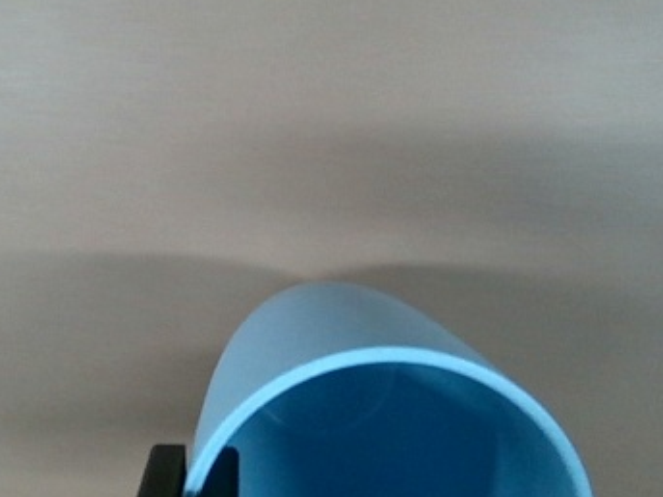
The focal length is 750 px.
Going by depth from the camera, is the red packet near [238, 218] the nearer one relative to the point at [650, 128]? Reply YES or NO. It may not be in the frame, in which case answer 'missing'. missing
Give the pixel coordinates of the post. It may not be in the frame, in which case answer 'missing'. missing
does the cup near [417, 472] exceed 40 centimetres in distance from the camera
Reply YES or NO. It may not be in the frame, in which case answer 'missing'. NO
